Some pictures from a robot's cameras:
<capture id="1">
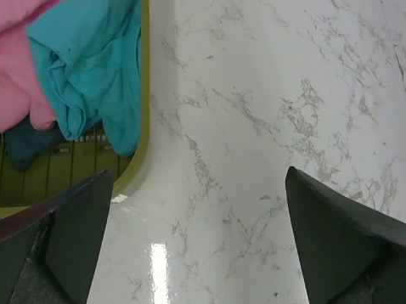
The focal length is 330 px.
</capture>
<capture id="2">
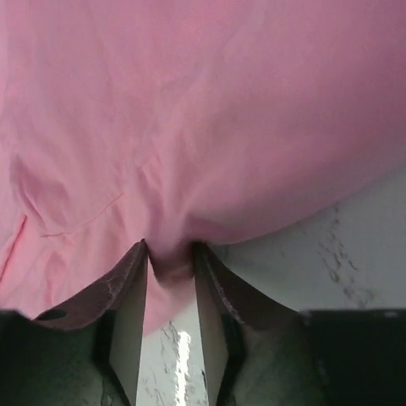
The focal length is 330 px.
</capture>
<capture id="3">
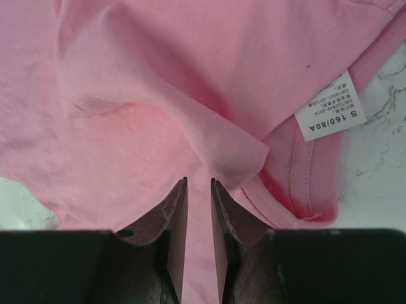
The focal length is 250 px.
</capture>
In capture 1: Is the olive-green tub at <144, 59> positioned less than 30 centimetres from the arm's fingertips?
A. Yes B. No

A

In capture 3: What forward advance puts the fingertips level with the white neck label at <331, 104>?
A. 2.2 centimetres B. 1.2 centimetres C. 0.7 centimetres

A

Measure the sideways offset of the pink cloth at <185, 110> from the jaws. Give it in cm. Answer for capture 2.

0.6 centimetres to the right.

